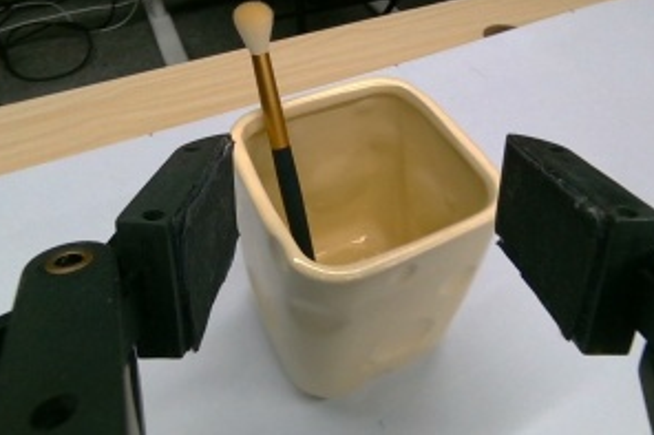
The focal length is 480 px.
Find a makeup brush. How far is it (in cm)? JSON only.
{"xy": [250, 14], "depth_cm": 15.8}
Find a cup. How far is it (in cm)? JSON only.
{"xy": [398, 177], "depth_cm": 22.8}
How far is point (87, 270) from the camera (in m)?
0.07
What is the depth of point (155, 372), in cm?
22.0
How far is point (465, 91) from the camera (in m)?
0.37
